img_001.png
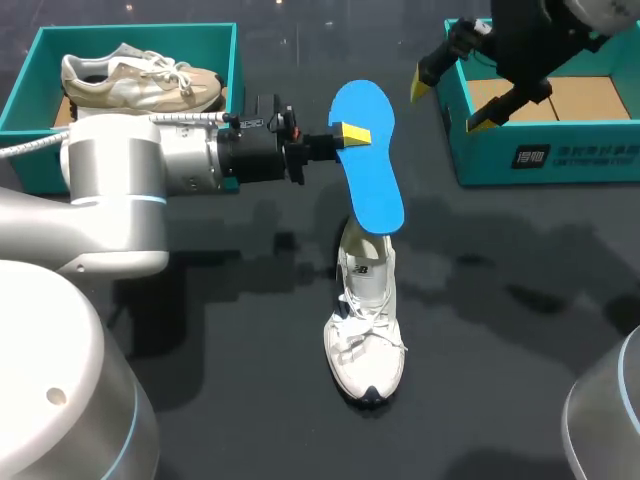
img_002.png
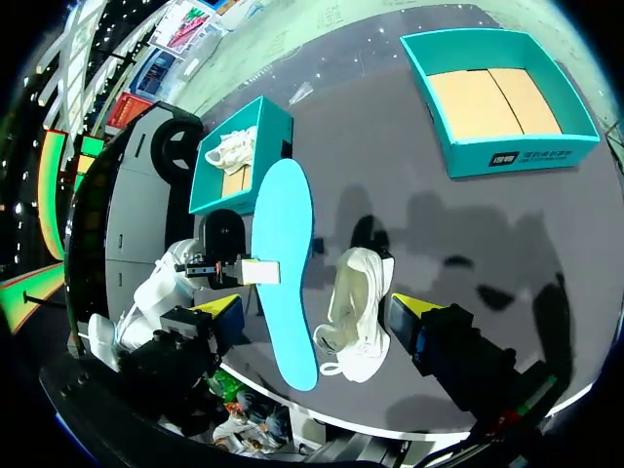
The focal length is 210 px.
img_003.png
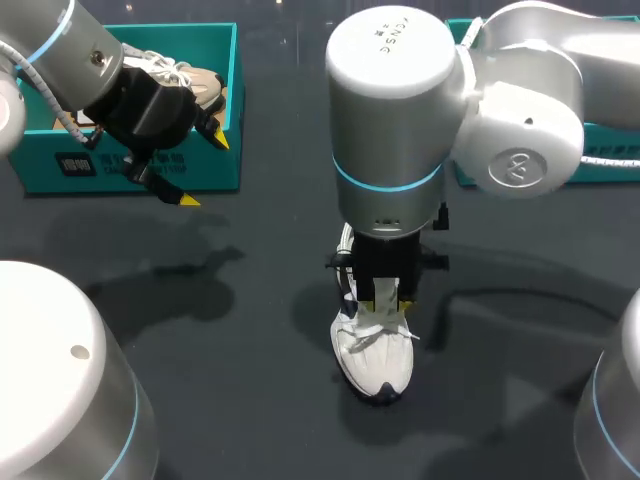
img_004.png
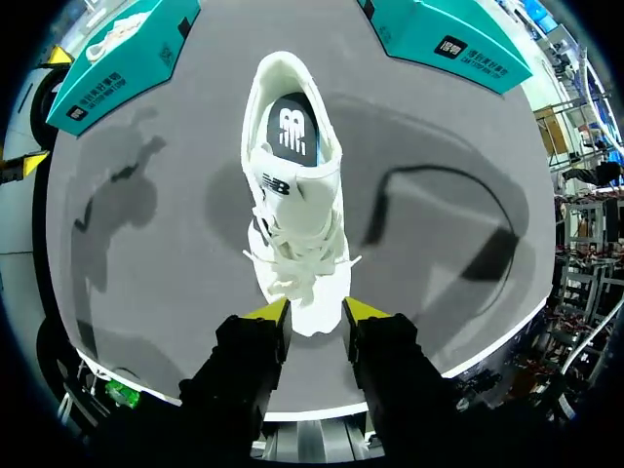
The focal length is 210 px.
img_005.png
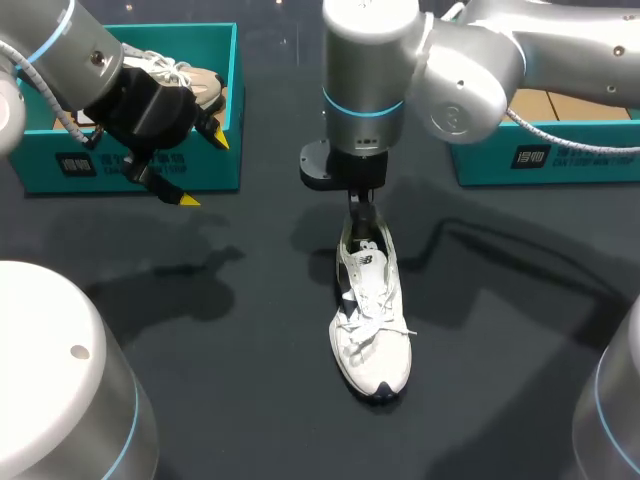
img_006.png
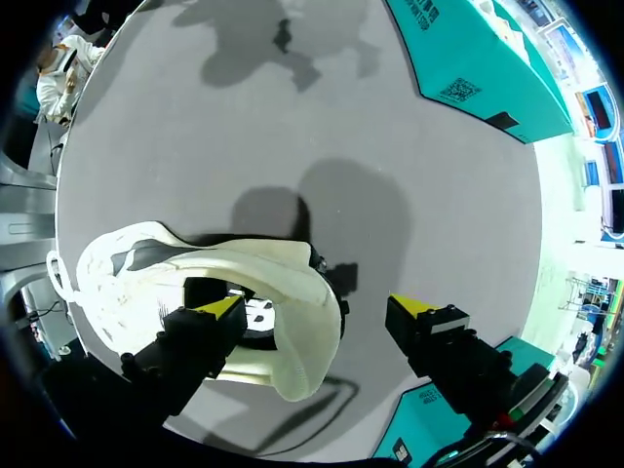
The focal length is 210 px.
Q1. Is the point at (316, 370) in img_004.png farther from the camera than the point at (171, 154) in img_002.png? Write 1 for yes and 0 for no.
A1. 0

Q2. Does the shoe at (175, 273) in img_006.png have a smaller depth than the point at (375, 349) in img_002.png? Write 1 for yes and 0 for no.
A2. 1

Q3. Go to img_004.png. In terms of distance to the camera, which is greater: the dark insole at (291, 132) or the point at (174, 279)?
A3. the point at (174, 279)

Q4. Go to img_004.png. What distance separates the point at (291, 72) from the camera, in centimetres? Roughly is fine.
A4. 15 cm

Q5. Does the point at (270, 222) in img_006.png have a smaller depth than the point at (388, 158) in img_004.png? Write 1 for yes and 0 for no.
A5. 1

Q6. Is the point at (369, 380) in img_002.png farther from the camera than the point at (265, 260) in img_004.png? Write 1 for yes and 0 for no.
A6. 1

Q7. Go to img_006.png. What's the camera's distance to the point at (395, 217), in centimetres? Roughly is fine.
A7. 19 cm

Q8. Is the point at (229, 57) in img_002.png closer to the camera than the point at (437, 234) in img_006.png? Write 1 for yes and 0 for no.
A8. 0

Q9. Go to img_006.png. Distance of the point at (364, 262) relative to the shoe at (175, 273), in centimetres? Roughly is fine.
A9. 16 cm

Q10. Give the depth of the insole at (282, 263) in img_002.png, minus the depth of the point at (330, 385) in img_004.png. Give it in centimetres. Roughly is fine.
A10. -6 cm

